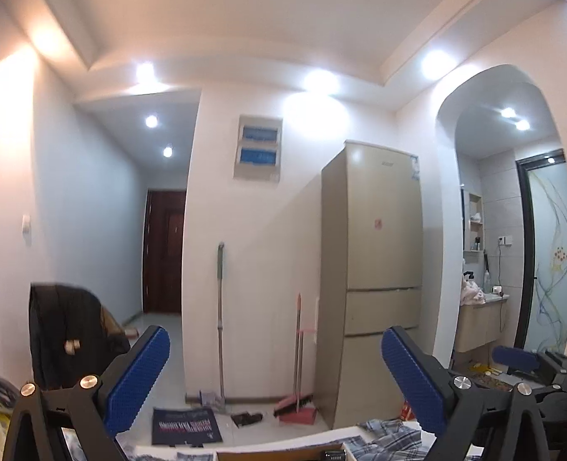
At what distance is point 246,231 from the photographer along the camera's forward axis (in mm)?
1679

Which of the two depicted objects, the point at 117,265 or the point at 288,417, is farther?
the point at 117,265

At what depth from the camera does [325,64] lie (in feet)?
5.26

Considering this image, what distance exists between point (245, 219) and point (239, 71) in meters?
1.13

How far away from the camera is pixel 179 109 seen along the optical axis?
82.01 inches

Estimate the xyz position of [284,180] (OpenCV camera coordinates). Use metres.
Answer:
(0.010, -0.351, 1.766)

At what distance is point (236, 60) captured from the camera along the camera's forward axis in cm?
151.9

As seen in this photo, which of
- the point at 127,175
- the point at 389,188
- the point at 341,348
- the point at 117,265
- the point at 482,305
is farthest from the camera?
the point at 127,175

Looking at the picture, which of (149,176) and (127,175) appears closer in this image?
(127,175)

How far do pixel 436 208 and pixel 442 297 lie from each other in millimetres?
620

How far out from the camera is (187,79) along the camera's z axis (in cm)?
168.9

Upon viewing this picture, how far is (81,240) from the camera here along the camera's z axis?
2.00 m

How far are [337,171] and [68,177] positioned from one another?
225.6cm

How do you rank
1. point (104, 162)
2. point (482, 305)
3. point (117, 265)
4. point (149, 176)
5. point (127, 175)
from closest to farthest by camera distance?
point (482, 305) → point (104, 162) → point (117, 265) → point (127, 175) → point (149, 176)

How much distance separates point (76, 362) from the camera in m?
0.87

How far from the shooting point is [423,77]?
57.68 inches

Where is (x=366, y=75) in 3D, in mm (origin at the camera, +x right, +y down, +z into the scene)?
(652, -1225, 1669)

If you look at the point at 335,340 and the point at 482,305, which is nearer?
the point at 335,340

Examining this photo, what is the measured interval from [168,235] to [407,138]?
371.4cm

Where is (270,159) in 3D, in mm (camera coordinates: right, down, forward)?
(-86, -499, 1761)

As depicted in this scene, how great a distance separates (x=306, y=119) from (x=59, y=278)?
2470 millimetres

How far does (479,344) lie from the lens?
1.52 metres

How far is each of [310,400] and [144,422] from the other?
118.8 cm
